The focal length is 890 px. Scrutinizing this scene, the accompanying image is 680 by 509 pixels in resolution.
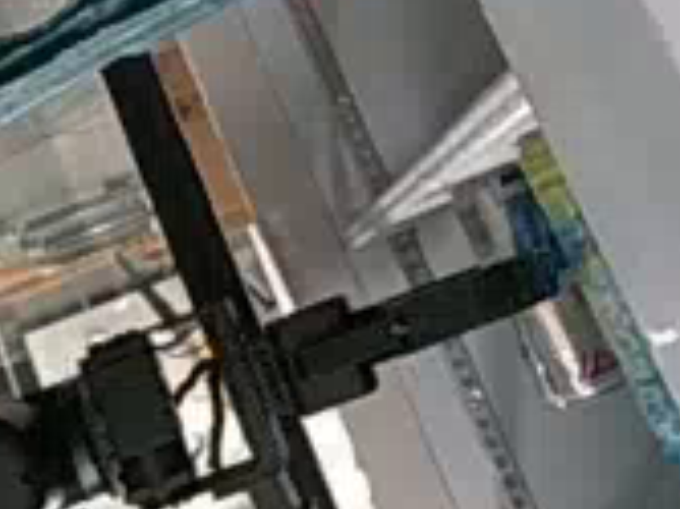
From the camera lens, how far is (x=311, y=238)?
2.117ft

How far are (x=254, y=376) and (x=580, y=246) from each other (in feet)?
0.62

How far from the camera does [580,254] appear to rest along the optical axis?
1.327 ft

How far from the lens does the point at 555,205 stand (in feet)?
1.31

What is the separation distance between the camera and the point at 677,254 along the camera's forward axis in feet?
0.46

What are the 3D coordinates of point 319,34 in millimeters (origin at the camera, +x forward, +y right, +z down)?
(658, -16, -166)

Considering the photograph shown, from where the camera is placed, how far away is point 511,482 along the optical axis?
2.070ft

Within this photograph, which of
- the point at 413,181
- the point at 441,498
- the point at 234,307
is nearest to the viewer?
the point at 413,181

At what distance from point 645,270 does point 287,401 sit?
1.159ft

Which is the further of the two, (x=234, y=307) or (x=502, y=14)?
(x=234, y=307)

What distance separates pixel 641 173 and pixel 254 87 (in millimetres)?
534

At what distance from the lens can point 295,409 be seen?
487 mm

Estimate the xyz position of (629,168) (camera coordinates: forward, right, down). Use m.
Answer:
(0.143, 0.045, -0.014)

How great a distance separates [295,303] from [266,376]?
0.15 meters

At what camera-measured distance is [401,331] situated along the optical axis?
0.47m

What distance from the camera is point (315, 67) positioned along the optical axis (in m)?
0.65

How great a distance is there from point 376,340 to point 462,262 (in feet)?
0.63

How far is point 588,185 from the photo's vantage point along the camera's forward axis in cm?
15.8

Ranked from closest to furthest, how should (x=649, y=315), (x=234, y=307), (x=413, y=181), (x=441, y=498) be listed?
(x=649, y=315) → (x=413, y=181) → (x=234, y=307) → (x=441, y=498)

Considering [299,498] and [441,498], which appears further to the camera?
[441,498]

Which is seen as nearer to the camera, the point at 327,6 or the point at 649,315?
the point at 649,315

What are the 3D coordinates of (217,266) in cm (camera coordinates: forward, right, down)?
(62.4, -8.8, 0.8)

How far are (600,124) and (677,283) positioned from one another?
0.03m
